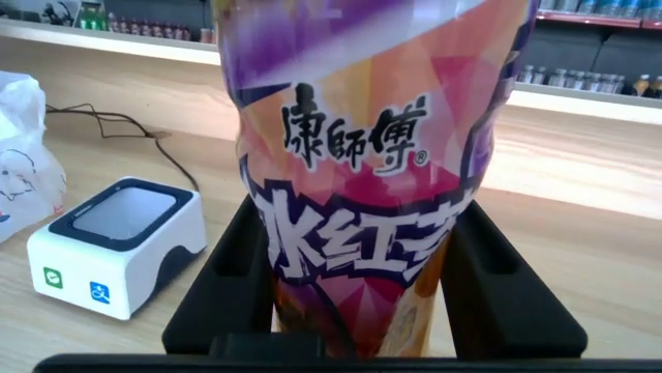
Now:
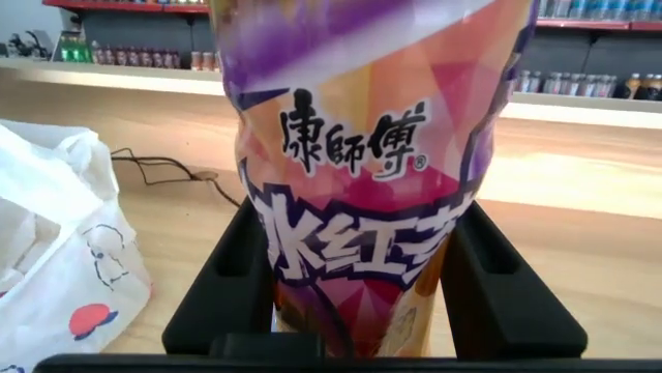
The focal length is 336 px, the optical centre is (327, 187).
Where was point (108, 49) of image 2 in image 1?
[122, 21]
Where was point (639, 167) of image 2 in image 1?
[548, 151]
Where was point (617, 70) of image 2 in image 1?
[626, 70]
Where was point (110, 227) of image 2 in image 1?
[21, 152]
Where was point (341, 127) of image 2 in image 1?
moved
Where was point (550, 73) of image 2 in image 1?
[555, 69]
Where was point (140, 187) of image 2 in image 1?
[96, 138]
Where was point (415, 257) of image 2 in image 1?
on the gripper
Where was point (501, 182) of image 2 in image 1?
hidden
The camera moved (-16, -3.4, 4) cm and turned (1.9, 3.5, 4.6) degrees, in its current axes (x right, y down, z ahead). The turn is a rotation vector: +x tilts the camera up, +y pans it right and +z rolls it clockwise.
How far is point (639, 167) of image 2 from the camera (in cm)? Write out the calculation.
Match in image 1: (548, 151)
Lens distortion: too large to triangulate
Depth ~ 48.3 cm
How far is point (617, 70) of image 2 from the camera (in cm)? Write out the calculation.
Match in image 1: (626, 70)
Lens distortion: too large to triangulate
Depth ~ 176.1 cm
